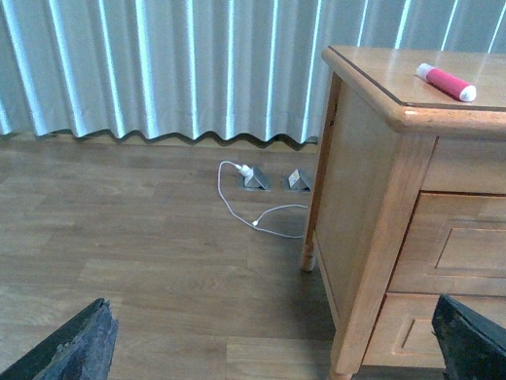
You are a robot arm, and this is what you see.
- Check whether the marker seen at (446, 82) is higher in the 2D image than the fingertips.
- Yes.
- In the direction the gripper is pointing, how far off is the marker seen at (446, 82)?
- 36.0 centimeters.
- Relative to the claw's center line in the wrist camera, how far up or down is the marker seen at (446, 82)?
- Up 0.4 centimeters.
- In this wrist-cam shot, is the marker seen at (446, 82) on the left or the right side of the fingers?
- Right.
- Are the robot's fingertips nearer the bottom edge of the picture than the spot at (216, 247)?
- Yes.
